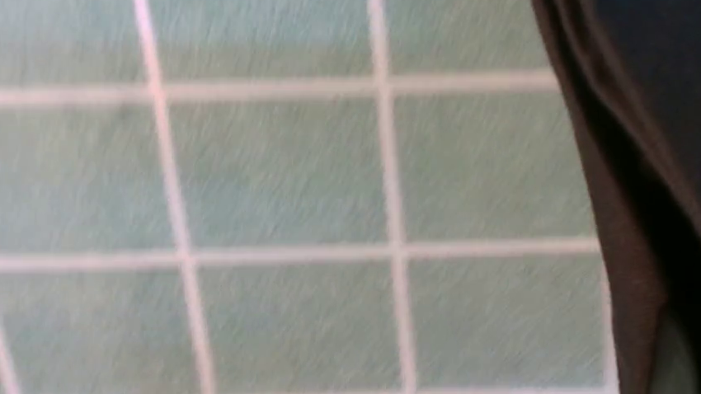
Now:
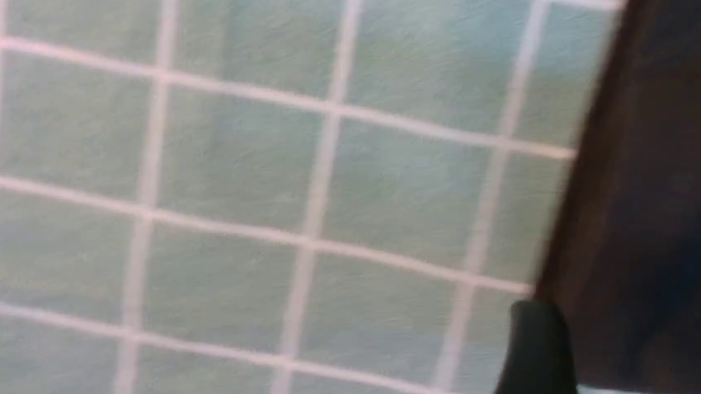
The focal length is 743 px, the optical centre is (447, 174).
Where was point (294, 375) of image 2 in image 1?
out of view
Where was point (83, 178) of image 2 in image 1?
out of view
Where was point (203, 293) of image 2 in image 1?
out of view
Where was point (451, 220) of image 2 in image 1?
out of view
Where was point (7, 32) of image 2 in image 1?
out of view
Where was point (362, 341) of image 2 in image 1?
out of view
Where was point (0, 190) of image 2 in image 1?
out of view
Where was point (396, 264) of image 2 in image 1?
out of view
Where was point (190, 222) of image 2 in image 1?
out of view
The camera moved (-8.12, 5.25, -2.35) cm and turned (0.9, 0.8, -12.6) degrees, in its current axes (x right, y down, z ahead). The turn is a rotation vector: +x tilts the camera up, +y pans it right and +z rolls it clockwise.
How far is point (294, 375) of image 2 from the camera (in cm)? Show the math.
In image 1: out of view, so can't triangulate
Depth ≈ 22.4 cm
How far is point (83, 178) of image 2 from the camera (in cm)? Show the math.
In image 1: out of view, so can't triangulate
Depth ≈ 21.1 cm
